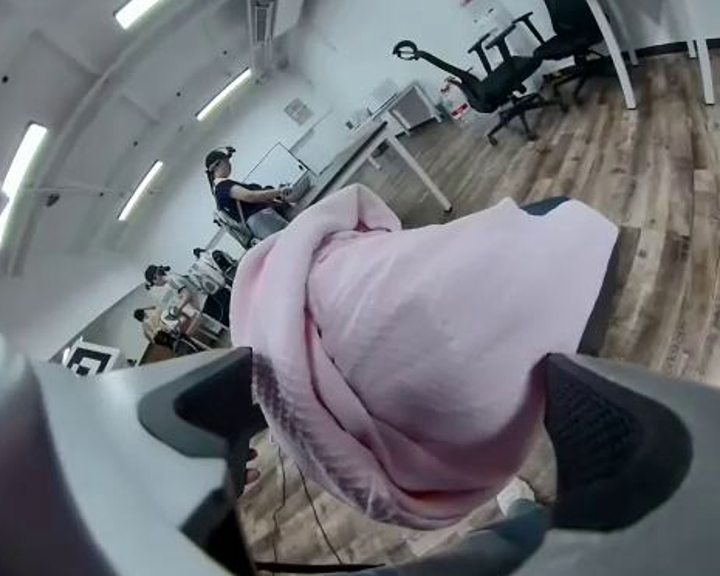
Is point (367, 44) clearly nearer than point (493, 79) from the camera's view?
No

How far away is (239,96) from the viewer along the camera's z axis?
3715 millimetres

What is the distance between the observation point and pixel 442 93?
1814mm

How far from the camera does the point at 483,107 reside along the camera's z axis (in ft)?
3.760

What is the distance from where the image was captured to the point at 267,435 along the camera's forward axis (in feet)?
5.325

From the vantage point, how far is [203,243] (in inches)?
173.78

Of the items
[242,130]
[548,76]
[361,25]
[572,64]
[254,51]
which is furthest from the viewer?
[242,130]

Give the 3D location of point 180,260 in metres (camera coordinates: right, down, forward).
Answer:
(-3.713, -0.407, 4.328)

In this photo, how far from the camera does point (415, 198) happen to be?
1948mm

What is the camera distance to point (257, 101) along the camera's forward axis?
388.6cm

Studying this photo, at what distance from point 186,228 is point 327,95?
160.71 inches

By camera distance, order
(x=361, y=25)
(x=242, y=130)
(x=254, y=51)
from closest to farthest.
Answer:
(x=361, y=25) → (x=254, y=51) → (x=242, y=130)

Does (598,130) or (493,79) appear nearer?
(598,130)

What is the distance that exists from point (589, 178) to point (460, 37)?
2.153m

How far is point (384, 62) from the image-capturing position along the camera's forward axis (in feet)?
7.707

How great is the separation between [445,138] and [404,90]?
1.001m

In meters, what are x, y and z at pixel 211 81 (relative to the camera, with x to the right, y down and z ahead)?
(-2.811, -3.424, 2.851)

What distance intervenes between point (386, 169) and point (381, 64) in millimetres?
1613

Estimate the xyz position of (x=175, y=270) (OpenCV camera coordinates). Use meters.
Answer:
(-3.821, -0.215, 4.336)

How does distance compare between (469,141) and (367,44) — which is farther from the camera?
(367,44)

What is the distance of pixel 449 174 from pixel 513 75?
928 millimetres

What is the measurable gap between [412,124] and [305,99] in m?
2.788

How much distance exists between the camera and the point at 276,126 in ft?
13.794
